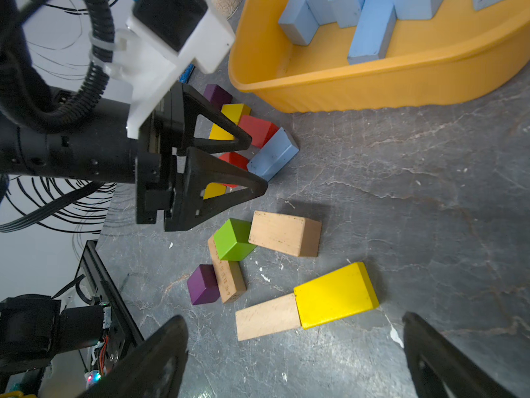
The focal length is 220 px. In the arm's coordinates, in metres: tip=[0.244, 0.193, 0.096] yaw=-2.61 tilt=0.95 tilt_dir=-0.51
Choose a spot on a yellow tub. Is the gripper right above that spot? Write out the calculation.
Yellow tub: pixel (379, 93)
Going straight down, the gripper lands at: (358, 306)
Error right in the image ~ 0.035 m
Error up in the image ~ 0.131 m
Image right, in the arm's axes = (cos(yaw), sin(yaw)) = (cos(-2.61), sin(-2.61)) = (-0.862, -0.507)
Image up, in the arm's axes = (-sin(yaw), cos(yaw)) = (0.507, -0.862)
Move = error right * image right + error up * image up = 0.035 * (-0.862, -0.507) + 0.131 * (0.507, -0.862) = (0.036, -0.131) m
Goal = tip + move = (0.244, 0.193) + (0.036, -0.131) = (0.280, 0.062) m
Distance to move = sqrt(0.036**2 + (-0.131)**2) = 0.136 m
Lined up (within 0.02 m)? 0.136 >= 0.02, so no
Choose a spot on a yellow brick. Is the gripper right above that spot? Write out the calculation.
Yellow brick: pixel (334, 296)
Going straight down, the gripper lands at: (358, 306)
Error right in the image ~ -0.018 m
Error up in the image ~ 0.006 m
Image right, in the arm's axes = (cos(yaw), sin(yaw)) = (cos(-2.61), sin(-2.61)) = (-0.862, -0.507)
Image up, in the arm's axes = (-sin(yaw), cos(yaw)) = (0.507, -0.862)
Move = error right * image right + error up * image up = -0.018 * (-0.862, -0.507) + 0.006 * (0.507, -0.862) = (0.019, 0.004) m
Goal = tip + move = (0.244, 0.193) + (0.019, 0.004) = (0.263, 0.197) m
Distance to move = sqrt(0.019**2 + 0.004**2) = 0.019 m
Lined up (within 0.02 m)? 0.019 < 0.02, so yes
